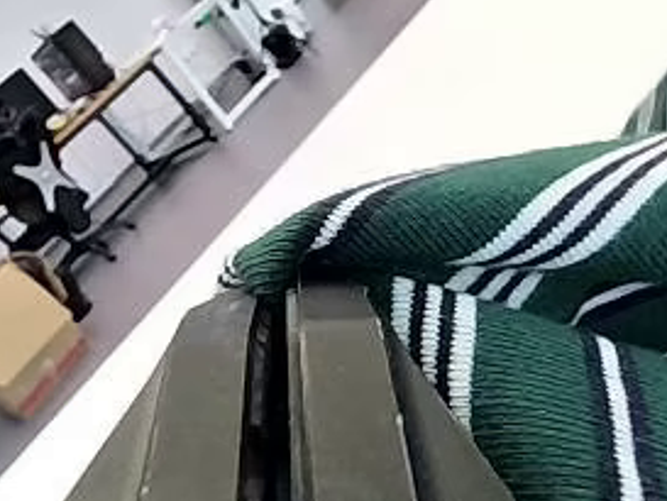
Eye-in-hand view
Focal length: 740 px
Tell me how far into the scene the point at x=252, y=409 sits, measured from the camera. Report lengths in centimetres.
Around 6.8 cm.
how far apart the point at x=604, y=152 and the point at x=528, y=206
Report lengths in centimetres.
Around 1.3 cm.
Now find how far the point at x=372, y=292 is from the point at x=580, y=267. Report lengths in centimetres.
Around 2.7 cm.
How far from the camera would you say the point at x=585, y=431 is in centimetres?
Around 8.0 cm.
